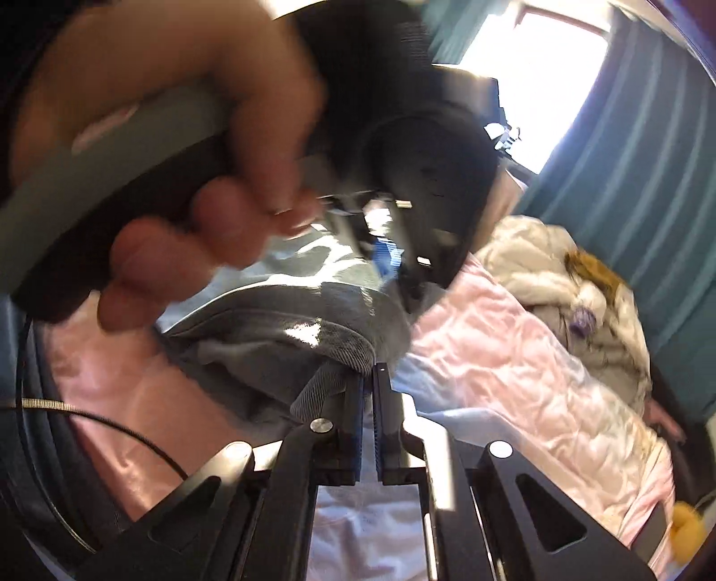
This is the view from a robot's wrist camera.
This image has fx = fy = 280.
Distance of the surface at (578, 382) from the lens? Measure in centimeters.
About 34.8 centimeters from the camera.
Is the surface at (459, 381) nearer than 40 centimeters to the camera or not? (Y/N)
Y
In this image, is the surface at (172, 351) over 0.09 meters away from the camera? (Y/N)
Y
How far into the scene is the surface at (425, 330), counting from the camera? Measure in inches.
Looks like 13.3 inches.
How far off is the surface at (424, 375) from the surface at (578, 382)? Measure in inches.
They're about 12.6 inches apart.
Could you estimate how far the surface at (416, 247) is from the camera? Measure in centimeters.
I'd estimate 12.7 centimeters.
